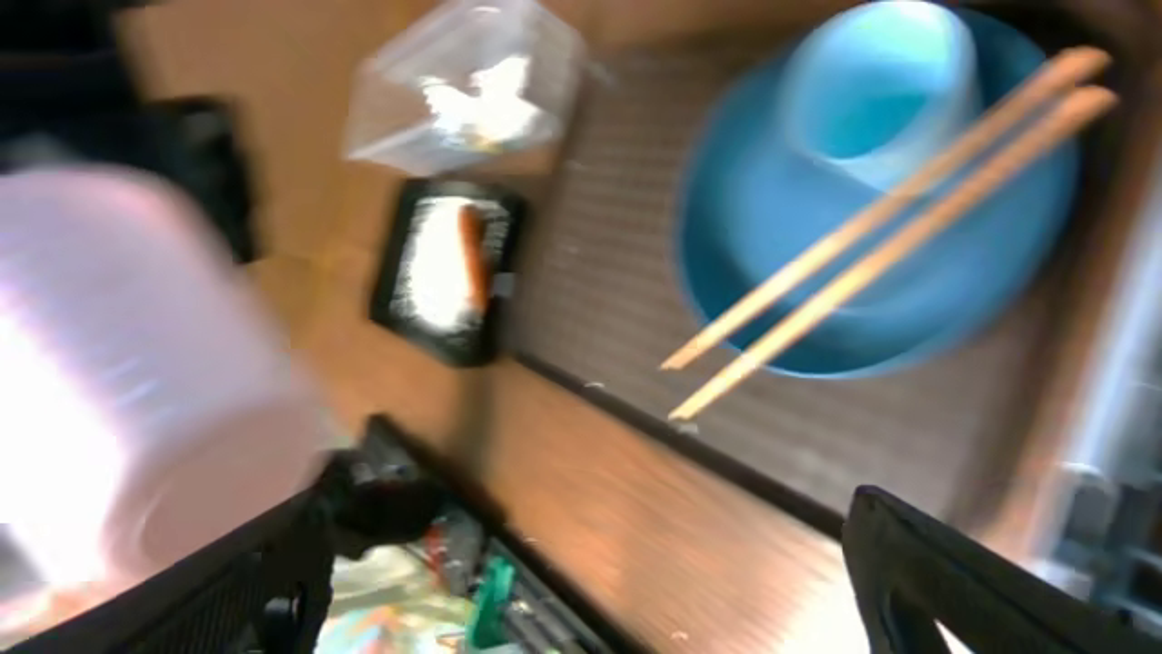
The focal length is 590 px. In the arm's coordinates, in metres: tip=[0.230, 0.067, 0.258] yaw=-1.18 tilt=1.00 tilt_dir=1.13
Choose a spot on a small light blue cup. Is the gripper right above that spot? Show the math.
Small light blue cup: at (881, 93)
Going straight down, the gripper lands at: (985, 496)
Offset right in the image ≈ -0.012 m
Offset up in the image ≈ 0.206 m
Image right, in the arm's axes = (cos(yaw), sin(yaw)) = (cos(-1.18), sin(-1.18)) = (0.381, -0.925)
Image up, in the arm's axes = (-sin(yaw), cos(yaw)) = (0.925, 0.381)
Move = offset right × image right + offset up × image up = -0.012 × (0.381, -0.925) + 0.206 × (0.925, 0.381) = (0.186, 0.090) m
Goal = tip + move = (0.230, 0.067) + (0.186, 0.090) = (0.416, 0.157) m
Length of the move = √(0.186² + 0.090²) = 0.207 m
Lined up (within 0.02 m)? 0.207 ≥ 0.02, so no
